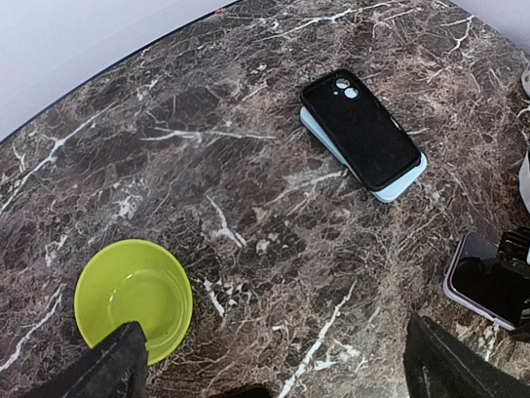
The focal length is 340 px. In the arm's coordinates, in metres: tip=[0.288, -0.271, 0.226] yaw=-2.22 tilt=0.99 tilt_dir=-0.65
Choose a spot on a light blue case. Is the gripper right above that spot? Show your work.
Light blue case: pixel (386, 195)
Where the gripper would land: (277, 353)
Offset right in the picture ≈ 0.119 m
Offset up in the picture ≈ 0.151 m
Picture right, in the arm's axes = (cos(yaw), sin(yaw)) = (cos(-2.22), sin(-2.22)) = (-0.605, -0.797)
Picture up, in the arm's axes = (-sin(yaw), cos(yaw)) = (0.797, -0.605)
Move = offset right × picture right + offset up × picture up = 0.119 × (-0.605, -0.797) + 0.151 × (0.797, -0.605) = (0.048, -0.186) m
Target = tip + move = (0.288, -0.271) + (0.048, -0.186) = (0.336, -0.457) m
Distance to move = √(0.048² + (-0.186)²) = 0.192 m
Lined up (within 0.02 m)? 0.192 ≥ 0.02, so no
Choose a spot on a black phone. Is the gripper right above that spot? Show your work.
Black phone: pixel (379, 151)
Where the gripper would land: (277, 353)
Offset right in the picture ≈ 0.115 m
Offset up in the picture ≈ 0.197 m
Picture right, in the arm's axes = (cos(yaw), sin(yaw)) = (cos(-2.22), sin(-2.22)) = (-0.605, -0.797)
Picture up, in the arm's axes = (-sin(yaw), cos(yaw)) = (0.797, -0.605)
Move = offset right × picture right + offset up × picture up = 0.115 × (-0.605, -0.797) + 0.197 × (0.797, -0.605) = (0.087, -0.211) m
Target = tip + move = (0.288, -0.271) + (0.087, -0.211) = (0.375, -0.482) m
Distance to move = √(0.087² + (-0.211)²) = 0.228 m
Lined up (within 0.02 m)? 0.228 ≥ 0.02, so no
